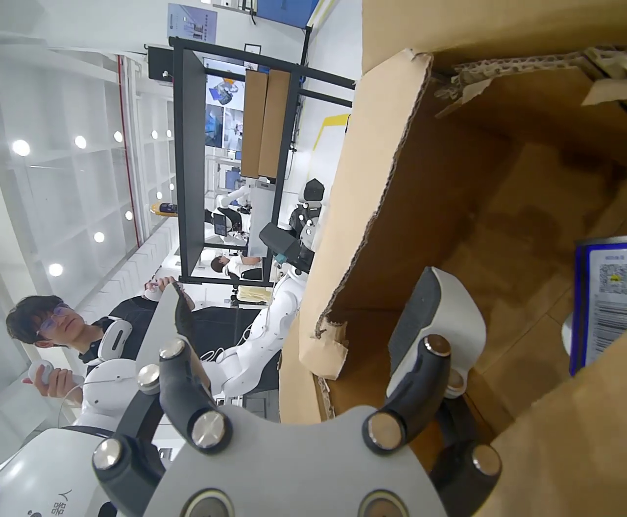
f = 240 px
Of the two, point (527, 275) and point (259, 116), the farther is point (259, 116).
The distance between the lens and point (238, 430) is 63 mm.
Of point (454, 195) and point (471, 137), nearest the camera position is point (471, 137).
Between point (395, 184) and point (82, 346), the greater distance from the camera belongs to point (82, 346).
